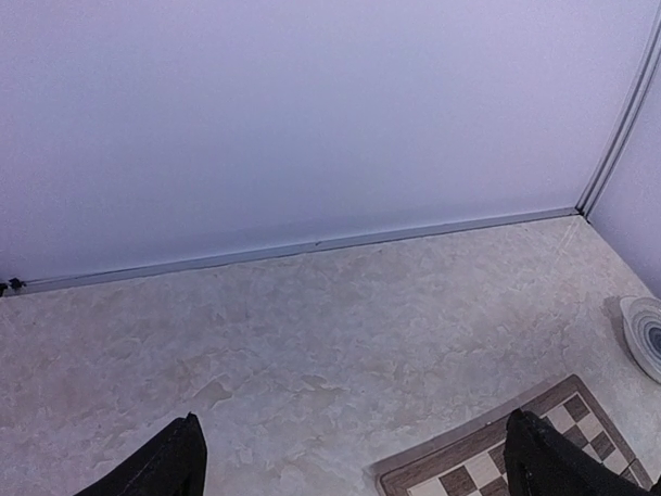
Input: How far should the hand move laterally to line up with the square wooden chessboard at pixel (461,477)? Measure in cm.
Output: right by 10.9 cm
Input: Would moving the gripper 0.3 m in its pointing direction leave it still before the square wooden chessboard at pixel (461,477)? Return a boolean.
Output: false
